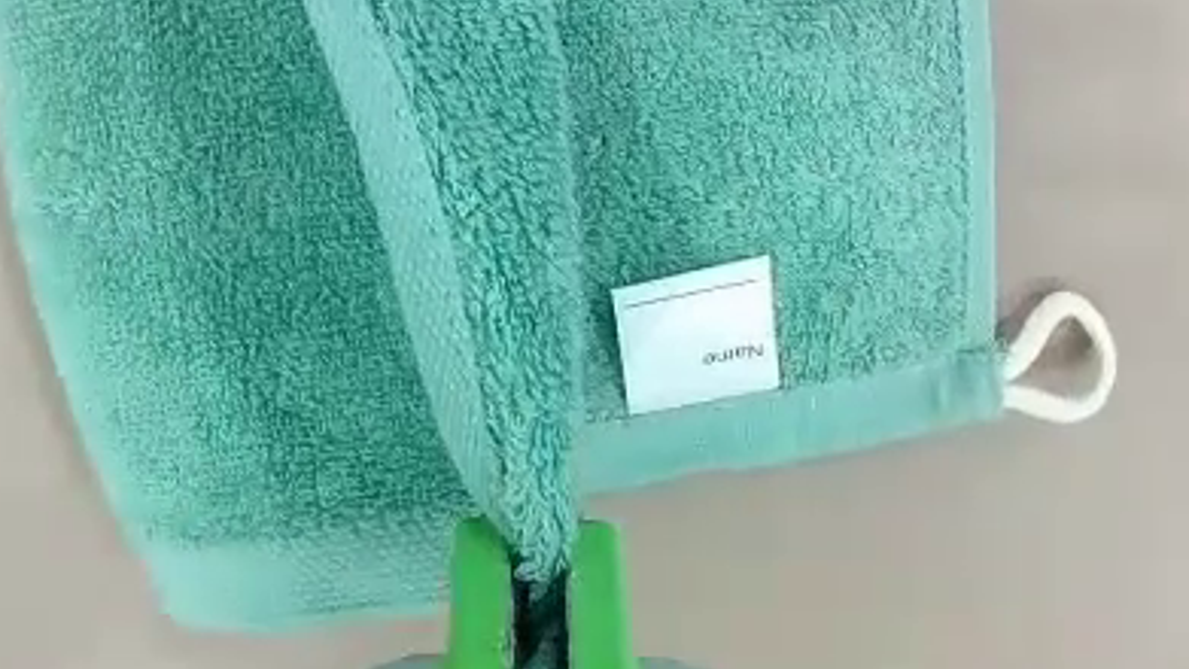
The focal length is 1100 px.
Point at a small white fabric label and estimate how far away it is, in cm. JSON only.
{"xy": [694, 329], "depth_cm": 21.4}
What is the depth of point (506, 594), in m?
0.130
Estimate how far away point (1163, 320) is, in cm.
23.0
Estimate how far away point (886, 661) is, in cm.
25.5
